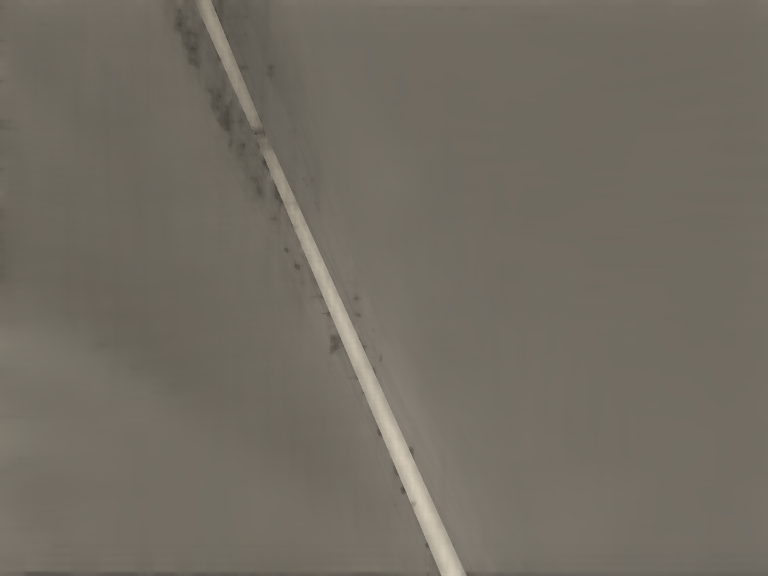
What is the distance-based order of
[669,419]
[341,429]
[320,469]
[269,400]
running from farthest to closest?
[341,429] > [320,469] > [269,400] > [669,419]

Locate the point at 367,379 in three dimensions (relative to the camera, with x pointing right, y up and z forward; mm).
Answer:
(-77, -428, 1297)

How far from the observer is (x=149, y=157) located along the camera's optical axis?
0.251 ft

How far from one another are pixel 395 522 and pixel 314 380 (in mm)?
218

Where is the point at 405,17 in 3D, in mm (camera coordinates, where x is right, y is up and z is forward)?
(6, 77, 78)

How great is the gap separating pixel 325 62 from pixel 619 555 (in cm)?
24.9

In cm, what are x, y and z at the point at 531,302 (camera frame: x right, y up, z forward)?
(4.1, -0.4, 7.8)

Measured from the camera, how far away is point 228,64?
67.46 inches

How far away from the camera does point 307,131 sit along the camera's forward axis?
12.19 inches

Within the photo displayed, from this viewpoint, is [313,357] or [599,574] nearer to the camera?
[599,574]

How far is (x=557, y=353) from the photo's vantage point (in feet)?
0.250

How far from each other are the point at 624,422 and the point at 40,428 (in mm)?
98

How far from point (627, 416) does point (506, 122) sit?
72 millimetres

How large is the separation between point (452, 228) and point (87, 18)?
12.1cm

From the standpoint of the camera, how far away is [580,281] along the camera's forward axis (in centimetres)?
6.0

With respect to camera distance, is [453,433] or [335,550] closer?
[335,550]

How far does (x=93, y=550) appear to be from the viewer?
1.04 inches

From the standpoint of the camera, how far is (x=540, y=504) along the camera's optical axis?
5.06 inches

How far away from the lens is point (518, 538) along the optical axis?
0.606 ft

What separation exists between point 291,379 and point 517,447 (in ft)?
0.351

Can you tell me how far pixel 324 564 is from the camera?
0.075m

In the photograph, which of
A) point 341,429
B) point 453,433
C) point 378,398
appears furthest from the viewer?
point 378,398

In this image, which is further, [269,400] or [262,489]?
[269,400]
